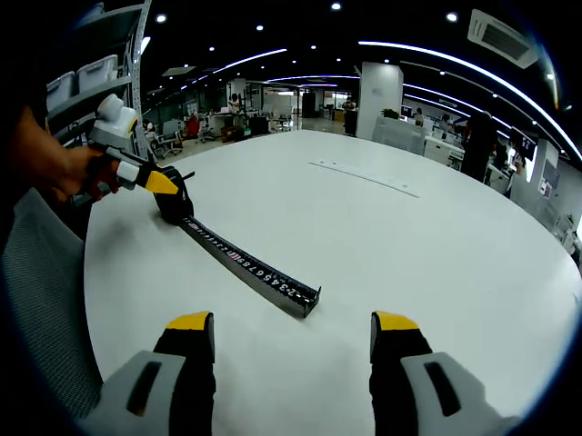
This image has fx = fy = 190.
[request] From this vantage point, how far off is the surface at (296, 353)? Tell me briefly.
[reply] 12.8 centimeters or so.
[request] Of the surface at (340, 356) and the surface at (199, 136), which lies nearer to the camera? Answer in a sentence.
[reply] The surface at (340, 356) is in front.
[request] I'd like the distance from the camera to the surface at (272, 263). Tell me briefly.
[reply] Around 21.0 centimeters.
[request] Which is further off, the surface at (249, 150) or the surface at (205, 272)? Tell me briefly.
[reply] Farther: the surface at (249, 150)
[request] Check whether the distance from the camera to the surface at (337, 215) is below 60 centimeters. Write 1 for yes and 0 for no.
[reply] 1
